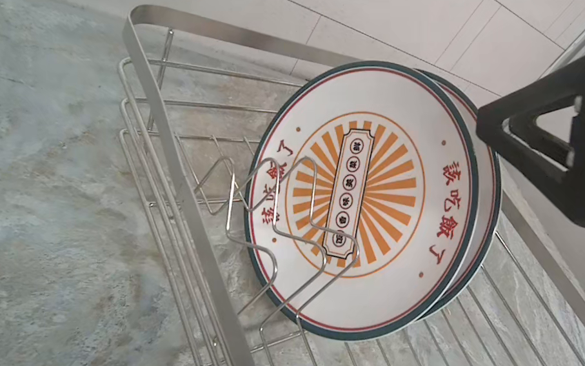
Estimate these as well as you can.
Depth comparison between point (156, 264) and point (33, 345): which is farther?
point (156, 264)
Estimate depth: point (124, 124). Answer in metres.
0.378
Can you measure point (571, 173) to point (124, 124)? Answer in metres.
0.328
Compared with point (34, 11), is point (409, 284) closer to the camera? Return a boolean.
True
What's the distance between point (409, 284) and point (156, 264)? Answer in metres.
0.170
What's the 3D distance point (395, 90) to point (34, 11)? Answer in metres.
0.314
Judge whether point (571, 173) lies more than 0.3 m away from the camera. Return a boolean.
False
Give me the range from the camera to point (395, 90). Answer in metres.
0.294
